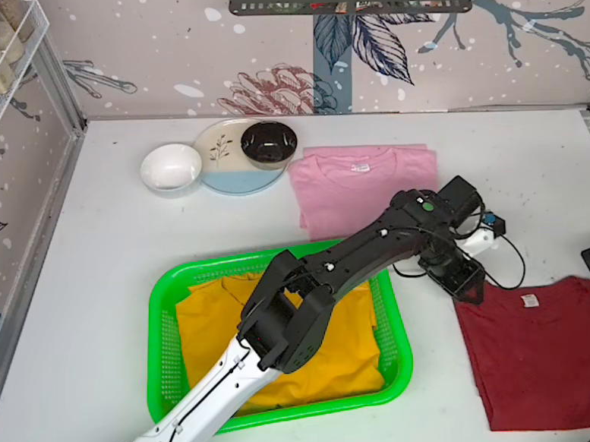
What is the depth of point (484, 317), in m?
0.915
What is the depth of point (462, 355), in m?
0.887
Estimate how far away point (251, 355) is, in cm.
66.0
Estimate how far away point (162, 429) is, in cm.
65.9
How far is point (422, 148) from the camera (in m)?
1.175
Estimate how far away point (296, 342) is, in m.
0.636
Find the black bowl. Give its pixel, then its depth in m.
(269, 143), 1.144 m
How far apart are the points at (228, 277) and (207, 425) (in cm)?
27.7
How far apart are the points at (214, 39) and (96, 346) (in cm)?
62.3
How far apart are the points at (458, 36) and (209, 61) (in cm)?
53.2
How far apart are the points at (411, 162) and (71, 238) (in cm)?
68.6
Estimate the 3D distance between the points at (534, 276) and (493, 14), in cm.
52.3
